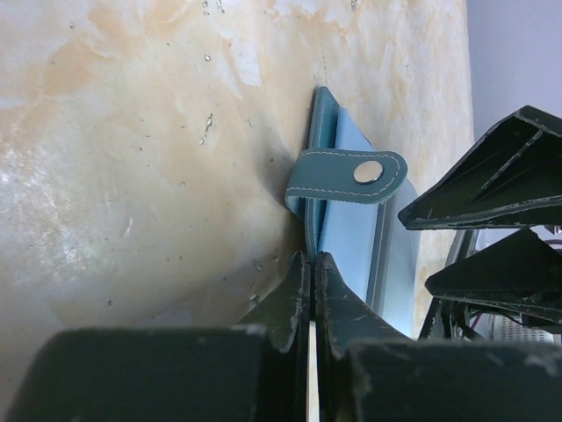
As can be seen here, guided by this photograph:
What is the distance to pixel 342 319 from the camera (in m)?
0.080

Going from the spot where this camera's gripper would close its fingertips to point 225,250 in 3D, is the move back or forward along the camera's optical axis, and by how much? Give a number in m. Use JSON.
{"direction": "back", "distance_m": 0.023}

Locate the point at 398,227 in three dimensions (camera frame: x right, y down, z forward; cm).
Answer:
(7.3, 1.0, 22.9)

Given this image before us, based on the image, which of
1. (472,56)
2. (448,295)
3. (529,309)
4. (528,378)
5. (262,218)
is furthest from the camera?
(472,56)

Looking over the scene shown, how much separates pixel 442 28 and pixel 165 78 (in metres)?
0.390

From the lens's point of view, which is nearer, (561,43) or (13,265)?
(13,265)

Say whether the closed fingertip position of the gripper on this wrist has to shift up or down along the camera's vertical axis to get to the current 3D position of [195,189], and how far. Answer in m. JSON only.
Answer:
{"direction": "up", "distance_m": 0.026}

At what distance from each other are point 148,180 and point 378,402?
0.286 feet

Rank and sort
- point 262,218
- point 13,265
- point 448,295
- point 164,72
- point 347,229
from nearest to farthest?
point 13,265, point 164,72, point 262,218, point 347,229, point 448,295

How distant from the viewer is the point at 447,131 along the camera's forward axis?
16.65 inches

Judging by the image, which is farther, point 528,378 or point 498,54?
point 498,54

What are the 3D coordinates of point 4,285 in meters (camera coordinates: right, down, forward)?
(-0.052, 0.014, 0.076)

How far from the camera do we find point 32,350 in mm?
80

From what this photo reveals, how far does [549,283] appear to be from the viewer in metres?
0.196

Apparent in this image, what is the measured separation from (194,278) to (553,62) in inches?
27.49

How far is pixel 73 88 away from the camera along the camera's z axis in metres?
0.086

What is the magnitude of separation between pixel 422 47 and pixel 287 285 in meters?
0.308

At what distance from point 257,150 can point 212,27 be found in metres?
0.042

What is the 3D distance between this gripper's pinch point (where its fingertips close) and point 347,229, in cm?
3.4

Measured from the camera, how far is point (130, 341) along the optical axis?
34mm

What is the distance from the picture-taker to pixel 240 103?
0.430ft

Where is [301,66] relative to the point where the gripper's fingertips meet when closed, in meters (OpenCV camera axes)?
(-0.004, -0.082, 0.015)

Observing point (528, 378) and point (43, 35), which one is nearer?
point (528, 378)

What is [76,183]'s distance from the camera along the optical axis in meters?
0.087

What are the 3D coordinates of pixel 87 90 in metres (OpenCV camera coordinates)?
(-0.043, -0.027, 0.089)

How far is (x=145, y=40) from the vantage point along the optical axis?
10.1 centimetres

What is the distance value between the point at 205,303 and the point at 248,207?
3.6 cm
